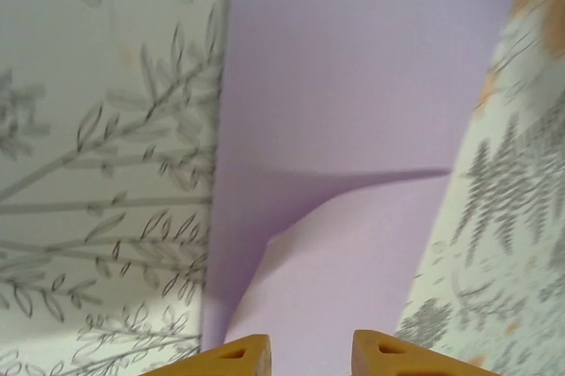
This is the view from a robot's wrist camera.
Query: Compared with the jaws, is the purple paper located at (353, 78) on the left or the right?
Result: right
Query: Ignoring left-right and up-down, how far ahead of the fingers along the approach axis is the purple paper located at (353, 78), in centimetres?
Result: 4 centimetres
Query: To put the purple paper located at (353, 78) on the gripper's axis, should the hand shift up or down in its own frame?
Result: up
